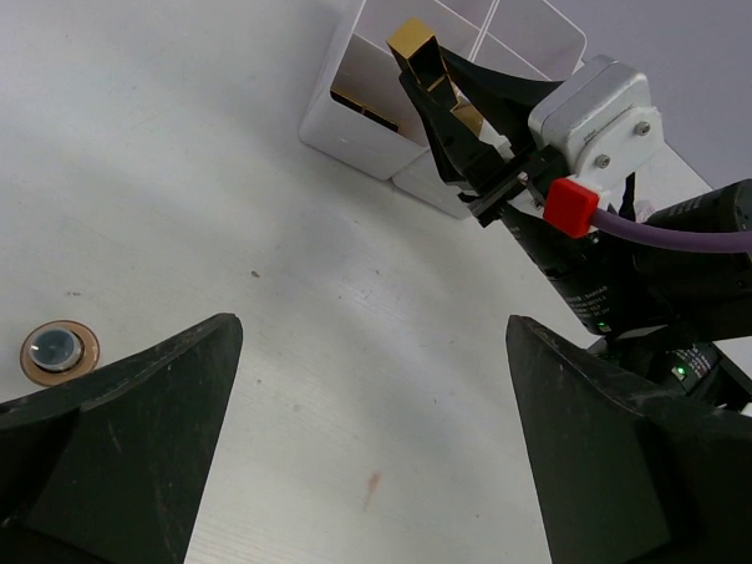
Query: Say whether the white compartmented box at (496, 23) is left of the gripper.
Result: No.
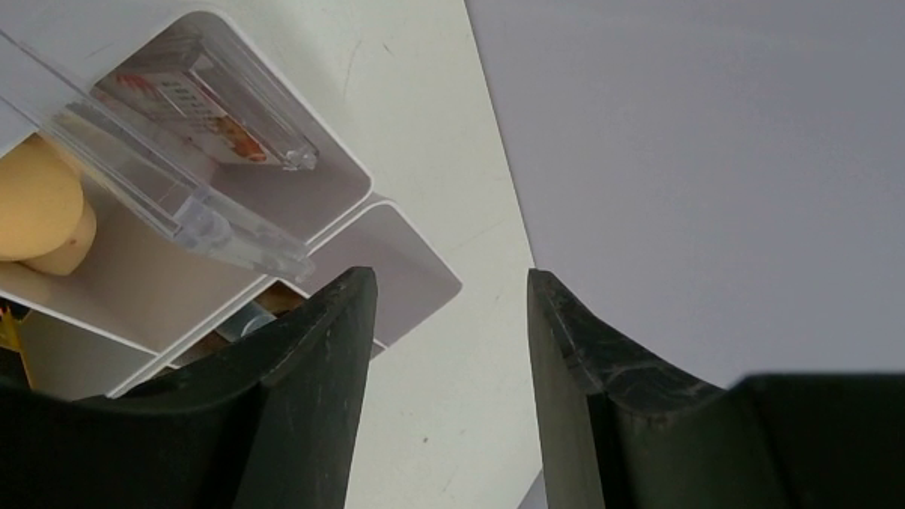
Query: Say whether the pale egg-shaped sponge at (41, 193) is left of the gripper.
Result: Yes.
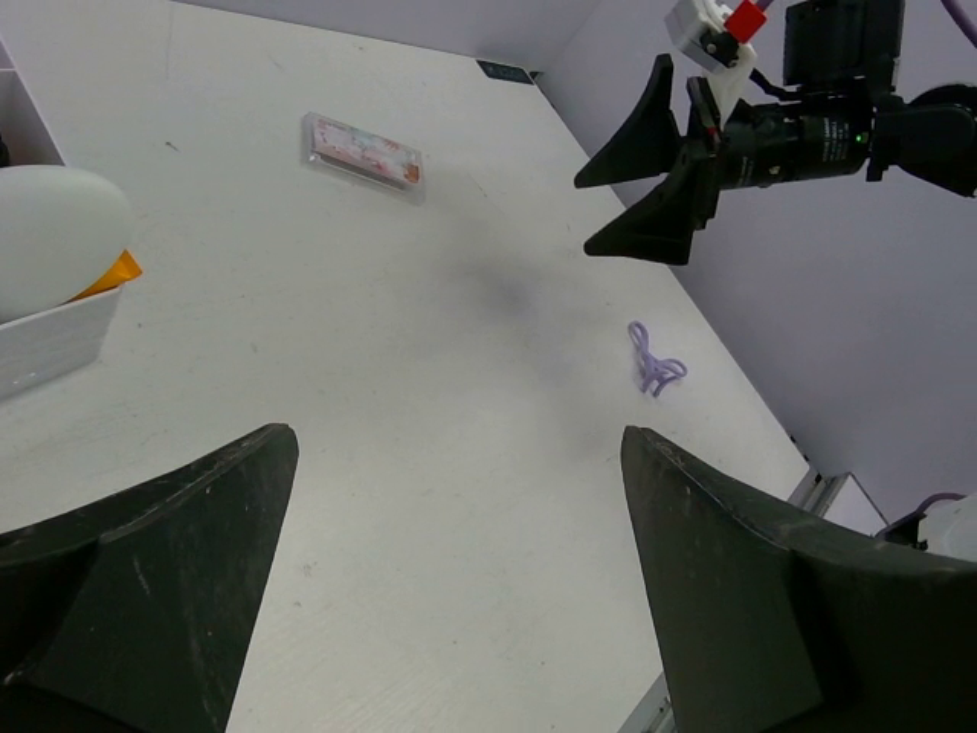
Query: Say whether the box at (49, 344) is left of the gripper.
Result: Yes.
